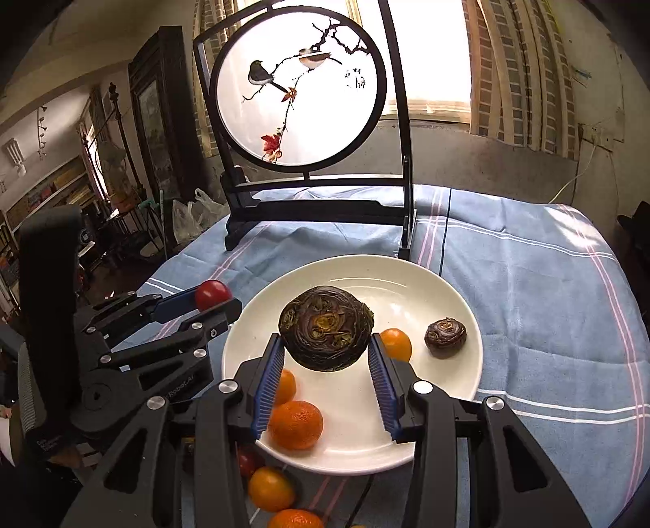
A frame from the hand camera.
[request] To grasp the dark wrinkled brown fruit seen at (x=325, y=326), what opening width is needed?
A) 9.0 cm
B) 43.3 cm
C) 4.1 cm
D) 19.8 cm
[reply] C)
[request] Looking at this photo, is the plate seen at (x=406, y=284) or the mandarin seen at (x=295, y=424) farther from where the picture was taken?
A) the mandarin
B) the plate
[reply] B)
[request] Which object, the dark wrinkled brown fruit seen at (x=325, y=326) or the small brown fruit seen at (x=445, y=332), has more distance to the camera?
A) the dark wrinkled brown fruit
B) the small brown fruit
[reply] B)
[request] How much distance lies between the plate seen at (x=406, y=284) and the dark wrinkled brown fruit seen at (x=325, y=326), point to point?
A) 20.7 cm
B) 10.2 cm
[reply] A)
